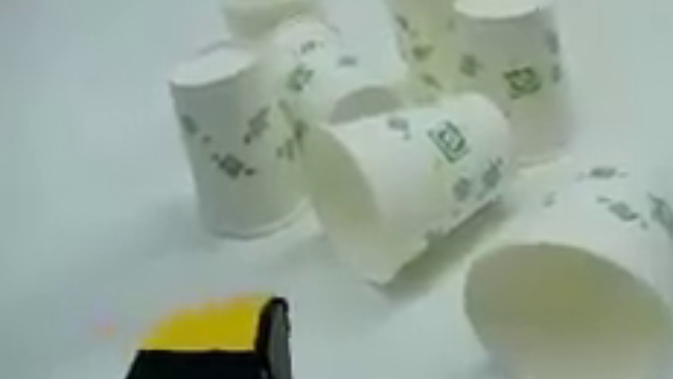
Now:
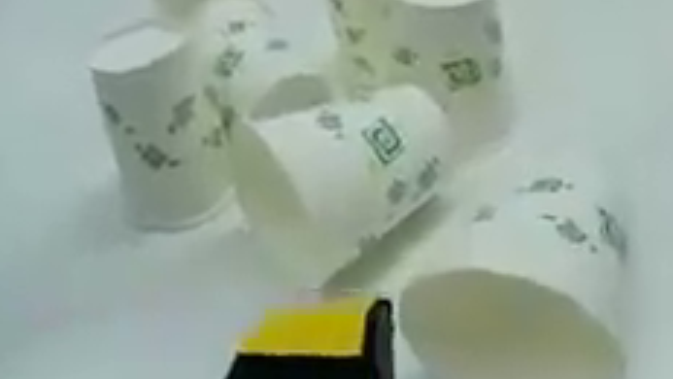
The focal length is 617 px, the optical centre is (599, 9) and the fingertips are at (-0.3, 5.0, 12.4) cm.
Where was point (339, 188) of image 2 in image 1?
[408, 185]
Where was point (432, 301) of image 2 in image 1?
[494, 284]
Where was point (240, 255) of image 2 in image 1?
[313, 256]
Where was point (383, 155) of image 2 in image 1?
[448, 154]
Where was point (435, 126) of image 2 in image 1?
[498, 130]
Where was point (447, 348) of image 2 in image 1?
[510, 330]
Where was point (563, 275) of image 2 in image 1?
[619, 250]
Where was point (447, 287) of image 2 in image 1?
[508, 268]
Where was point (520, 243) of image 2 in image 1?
[577, 222]
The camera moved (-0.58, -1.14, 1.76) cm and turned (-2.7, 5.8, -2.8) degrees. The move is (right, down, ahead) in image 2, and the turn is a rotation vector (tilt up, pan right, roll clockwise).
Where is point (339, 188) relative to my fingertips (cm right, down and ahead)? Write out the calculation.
Match in image 1: (408, 185)
Lens distortion: too large to triangulate
Estimated depth ≈ 20.6 cm
Right of the camera ≈ -9.6 cm
Down from the camera ≈ 6.6 cm
Offset = (right, down, depth) - fingertips = (-9.6, 6.6, 20.6) - (-0.3, 5.0, 12.4) = (-9.3, 1.6, 8.2) cm
If I closed now, would that point be between the fingertips? no
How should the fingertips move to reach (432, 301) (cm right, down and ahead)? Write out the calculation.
Match in image 1: (494, 284)
Lens distortion: too large to triangulate
Estimated depth ≈ 16.6 cm
Right of the camera ≈ -5.0 cm
Down from the camera ≈ 8.8 cm
Offset = (right, down, depth) - fingertips = (-5.0, 8.8, 16.6) - (-0.3, 5.0, 12.4) = (-4.7, 3.8, 4.2) cm
If I closed now, would that point be between the fingertips? no
